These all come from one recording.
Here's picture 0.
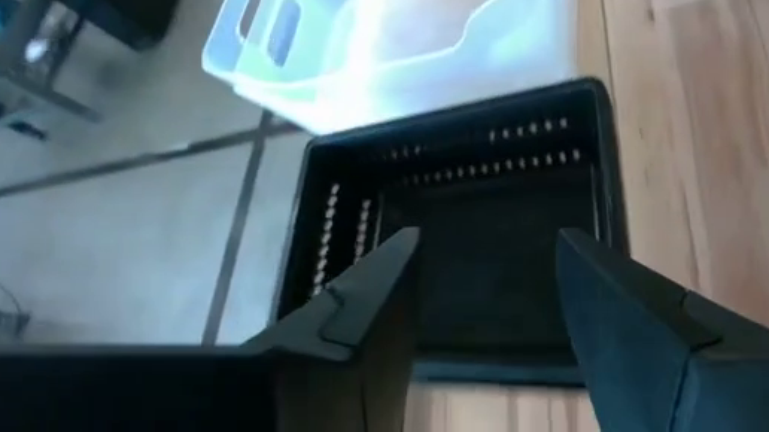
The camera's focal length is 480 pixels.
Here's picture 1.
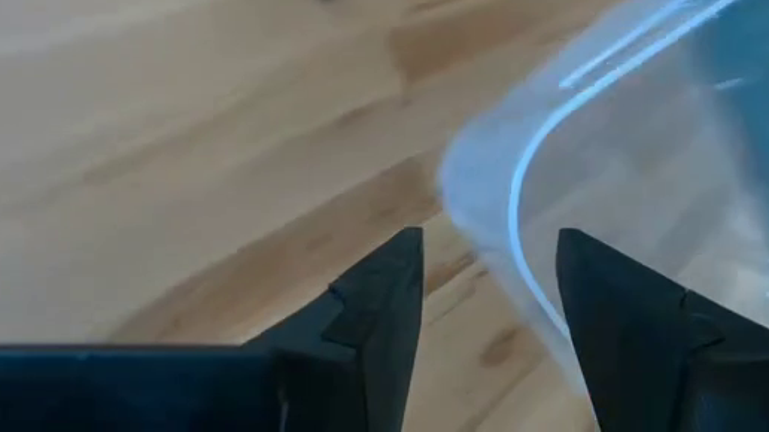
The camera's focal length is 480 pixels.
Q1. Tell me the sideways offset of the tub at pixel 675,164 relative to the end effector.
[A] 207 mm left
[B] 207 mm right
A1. B

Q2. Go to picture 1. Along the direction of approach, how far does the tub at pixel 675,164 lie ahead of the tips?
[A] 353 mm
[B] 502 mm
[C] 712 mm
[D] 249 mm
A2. A

